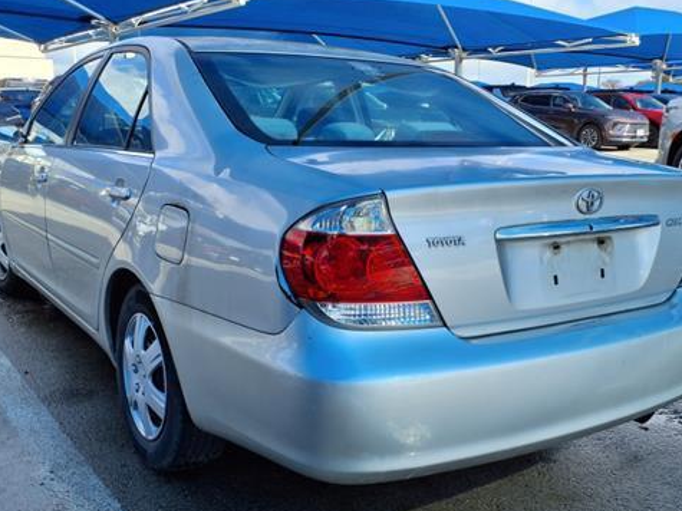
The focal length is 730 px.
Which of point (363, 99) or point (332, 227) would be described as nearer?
point (332, 227)

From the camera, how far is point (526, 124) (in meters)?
3.05

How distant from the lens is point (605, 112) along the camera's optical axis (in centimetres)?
1831

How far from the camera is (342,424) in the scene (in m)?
1.77

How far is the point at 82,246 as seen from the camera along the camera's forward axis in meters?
3.13

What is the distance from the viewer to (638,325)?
2.17 meters

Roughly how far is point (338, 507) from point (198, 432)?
533mm

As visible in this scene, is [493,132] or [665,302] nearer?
[665,302]

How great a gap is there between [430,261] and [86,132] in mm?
2163

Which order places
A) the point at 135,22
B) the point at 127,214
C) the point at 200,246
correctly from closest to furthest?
the point at 200,246, the point at 127,214, the point at 135,22

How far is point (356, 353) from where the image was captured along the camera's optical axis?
5.84 ft

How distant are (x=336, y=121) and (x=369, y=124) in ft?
0.51

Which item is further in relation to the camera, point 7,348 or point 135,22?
point 135,22

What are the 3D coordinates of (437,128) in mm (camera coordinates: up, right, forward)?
(477, 362, 2760)

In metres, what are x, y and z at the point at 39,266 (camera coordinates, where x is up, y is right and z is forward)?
(-0.06, -1.56, 3.85)

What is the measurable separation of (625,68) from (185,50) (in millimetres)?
31891

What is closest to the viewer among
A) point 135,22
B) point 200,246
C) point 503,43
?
point 200,246

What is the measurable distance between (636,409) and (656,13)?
2113 cm

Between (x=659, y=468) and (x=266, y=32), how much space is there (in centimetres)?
1790

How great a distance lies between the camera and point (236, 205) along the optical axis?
207 cm

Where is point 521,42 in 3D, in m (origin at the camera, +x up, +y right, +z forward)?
(5.67, 4.82, 19.55)

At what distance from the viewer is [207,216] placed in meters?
2.18

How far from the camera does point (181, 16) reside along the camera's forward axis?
14.4 metres
